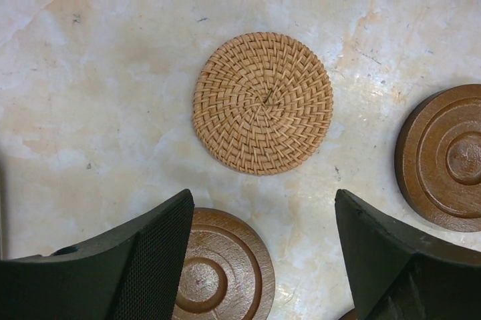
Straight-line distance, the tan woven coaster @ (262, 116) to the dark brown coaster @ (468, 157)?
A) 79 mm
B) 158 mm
B

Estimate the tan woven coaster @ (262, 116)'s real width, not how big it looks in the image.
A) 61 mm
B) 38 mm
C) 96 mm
C

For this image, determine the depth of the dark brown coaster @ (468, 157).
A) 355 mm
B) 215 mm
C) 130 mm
B

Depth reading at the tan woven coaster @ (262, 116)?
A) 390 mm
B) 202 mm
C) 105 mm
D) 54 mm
B

